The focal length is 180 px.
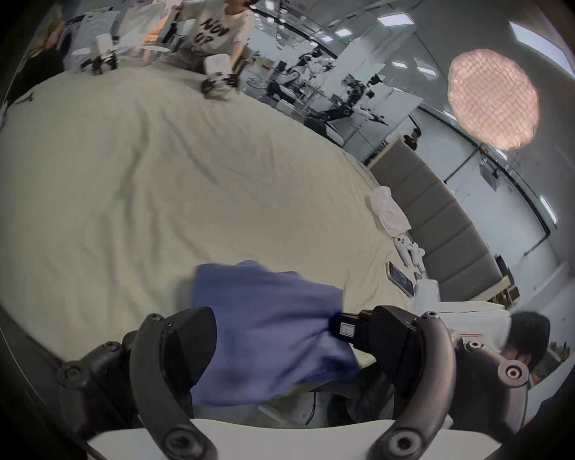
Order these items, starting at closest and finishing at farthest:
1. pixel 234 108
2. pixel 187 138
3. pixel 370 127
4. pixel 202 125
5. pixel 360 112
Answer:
1. pixel 187 138
2. pixel 202 125
3. pixel 234 108
4. pixel 360 112
5. pixel 370 127

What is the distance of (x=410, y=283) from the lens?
1.752 feet

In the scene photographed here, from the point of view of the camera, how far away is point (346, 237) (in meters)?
0.461

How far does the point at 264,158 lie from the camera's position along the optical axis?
0.453m

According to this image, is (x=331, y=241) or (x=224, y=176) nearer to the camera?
(x=224, y=176)

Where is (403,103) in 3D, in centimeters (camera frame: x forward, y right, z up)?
(215.0, 193.7, 212.2)

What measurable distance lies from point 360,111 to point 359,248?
8.636ft

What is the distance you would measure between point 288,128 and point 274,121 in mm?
74

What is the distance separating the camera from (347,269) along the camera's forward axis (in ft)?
1.260

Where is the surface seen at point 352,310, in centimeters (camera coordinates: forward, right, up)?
(31.4, 12.2, -15.5)

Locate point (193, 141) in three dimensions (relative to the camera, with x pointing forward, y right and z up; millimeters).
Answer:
(333, -205, 189)

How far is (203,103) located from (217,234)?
0.502m

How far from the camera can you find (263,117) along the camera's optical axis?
66.8cm

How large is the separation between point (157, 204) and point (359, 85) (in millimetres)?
3001

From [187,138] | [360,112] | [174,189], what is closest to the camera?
[174,189]

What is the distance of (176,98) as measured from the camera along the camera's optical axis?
0.400 metres

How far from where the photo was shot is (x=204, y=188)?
28.4cm

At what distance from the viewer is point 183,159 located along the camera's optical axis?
0.289m

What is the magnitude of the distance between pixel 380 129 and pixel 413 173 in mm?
2240

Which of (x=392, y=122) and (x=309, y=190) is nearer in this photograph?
(x=309, y=190)

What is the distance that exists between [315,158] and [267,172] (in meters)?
0.344

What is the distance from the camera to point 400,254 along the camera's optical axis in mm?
647

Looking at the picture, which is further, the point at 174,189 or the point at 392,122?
the point at 392,122
